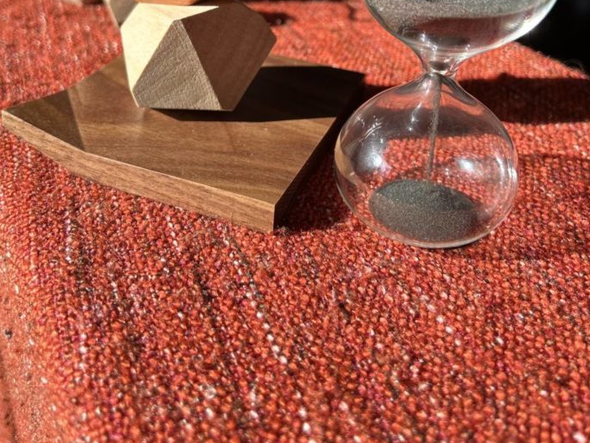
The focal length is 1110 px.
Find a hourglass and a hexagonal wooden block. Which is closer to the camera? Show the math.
Hourglass: pixel (447, 21), depth ≈ 47.1 cm
Hexagonal wooden block: pixel (194, 54), depth ≈ 54.8 cm
Compare the depths: 47.1 < 54.8
Answer: hourglass
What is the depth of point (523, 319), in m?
0.463
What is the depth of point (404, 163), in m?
0.530
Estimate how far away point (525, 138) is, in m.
0.591
